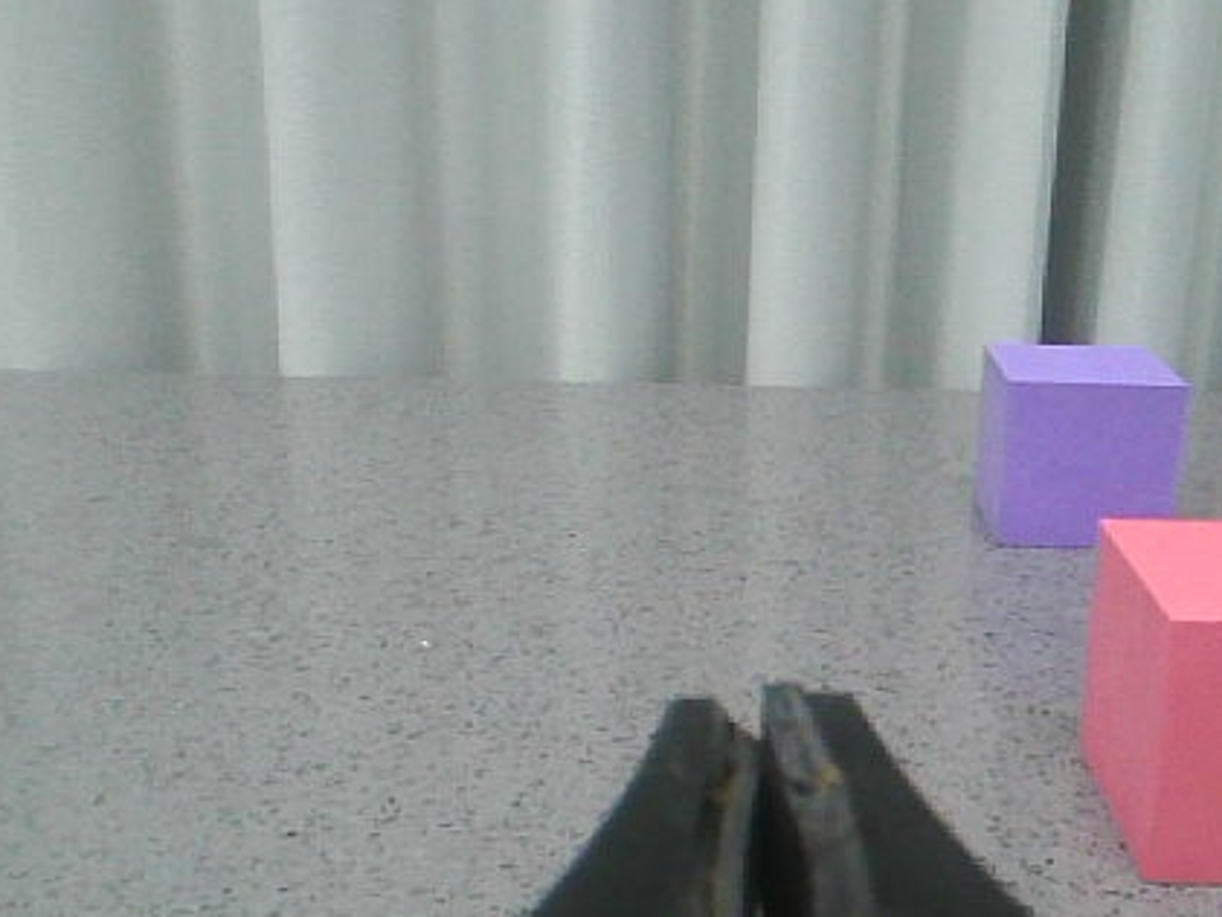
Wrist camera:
I need the width of the purple block at (1084, 422). [cm]
Around 6.9 cm.
Depth reading at the purple block at (1084, 422)? [cm]
Around 47.9 cm.
